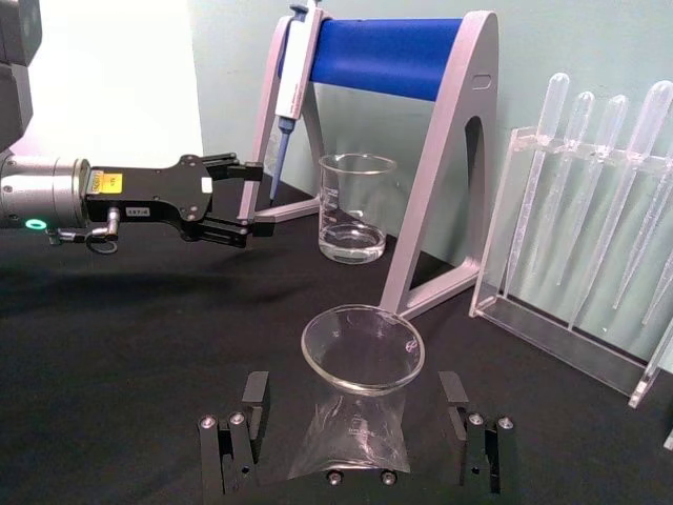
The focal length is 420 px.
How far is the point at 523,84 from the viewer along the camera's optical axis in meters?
0.399

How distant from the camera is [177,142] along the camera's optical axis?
100.7 centimetres

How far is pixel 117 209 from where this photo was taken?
1.076 ft

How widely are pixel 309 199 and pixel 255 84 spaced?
0.259 metres

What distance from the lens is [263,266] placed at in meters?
0.491

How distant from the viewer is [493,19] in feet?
1.067

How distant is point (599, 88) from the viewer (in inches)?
13.79

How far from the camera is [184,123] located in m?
0.998

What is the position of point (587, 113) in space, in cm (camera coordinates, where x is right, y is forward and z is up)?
(19.2, 31.2, 10.6)

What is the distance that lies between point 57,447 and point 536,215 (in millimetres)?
438

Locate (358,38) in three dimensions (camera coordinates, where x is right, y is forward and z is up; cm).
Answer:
(2.5, 42.3, 22.0)

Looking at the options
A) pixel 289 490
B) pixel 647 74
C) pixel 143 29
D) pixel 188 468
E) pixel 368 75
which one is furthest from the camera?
pixel 143 29

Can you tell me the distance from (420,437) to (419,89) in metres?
0.287

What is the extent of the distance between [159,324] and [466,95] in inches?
13.36

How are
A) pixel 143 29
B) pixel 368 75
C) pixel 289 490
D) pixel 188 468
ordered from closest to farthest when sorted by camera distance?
1. pixel 289 490
2. pixel 188 468
3. pixel 368 75
4. pixel 143 29

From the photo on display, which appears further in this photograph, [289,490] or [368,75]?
[368,75]

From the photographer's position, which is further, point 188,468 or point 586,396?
point 586,396

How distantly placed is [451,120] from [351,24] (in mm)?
175

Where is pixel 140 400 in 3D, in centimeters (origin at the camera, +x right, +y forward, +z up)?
(-14.4, 30.5, -11.0)

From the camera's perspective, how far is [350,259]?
509mm

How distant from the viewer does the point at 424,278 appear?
48.7 centimetres

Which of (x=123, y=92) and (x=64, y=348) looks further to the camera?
(x=123, y=92)

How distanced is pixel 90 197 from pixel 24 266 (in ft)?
0.745
